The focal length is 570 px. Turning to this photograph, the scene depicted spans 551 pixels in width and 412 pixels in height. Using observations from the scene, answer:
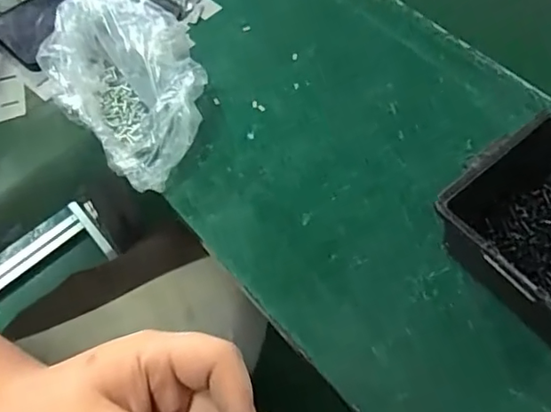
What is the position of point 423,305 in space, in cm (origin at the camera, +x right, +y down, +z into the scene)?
(9.5, 6.3, 38.4)

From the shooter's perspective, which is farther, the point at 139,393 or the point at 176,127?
the point at 176,127

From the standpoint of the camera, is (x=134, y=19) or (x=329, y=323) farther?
(x=134, y=19)

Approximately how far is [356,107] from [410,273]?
0.142 meters

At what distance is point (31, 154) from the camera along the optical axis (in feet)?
1.408

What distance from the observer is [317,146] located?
0.443m

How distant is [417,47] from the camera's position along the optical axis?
0.491 meters

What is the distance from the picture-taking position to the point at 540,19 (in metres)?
1.192

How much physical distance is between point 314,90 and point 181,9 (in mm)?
156

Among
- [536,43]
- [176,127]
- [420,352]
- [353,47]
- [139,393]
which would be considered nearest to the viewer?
[139,393]

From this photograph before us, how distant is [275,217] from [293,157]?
54 millimetres

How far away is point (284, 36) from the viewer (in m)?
0.500

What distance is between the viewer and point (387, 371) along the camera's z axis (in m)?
0.372

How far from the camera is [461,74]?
47.7 centimetres

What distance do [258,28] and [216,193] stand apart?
6.90 inches

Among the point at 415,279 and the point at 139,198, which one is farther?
the point at 139,198

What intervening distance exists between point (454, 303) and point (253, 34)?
0.930 ft

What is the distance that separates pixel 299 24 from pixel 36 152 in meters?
0.255

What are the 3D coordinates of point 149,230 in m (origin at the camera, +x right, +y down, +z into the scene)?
(-0.143, 0.027, 0.639)

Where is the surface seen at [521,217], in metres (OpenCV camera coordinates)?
(0.168, 0.007, 0.405)

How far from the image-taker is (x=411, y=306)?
0.384 meters

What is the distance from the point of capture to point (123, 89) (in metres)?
0.464

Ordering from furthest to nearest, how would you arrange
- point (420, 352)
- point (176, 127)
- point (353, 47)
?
point (353, 47) > point (176, 127) > point (420, 352)
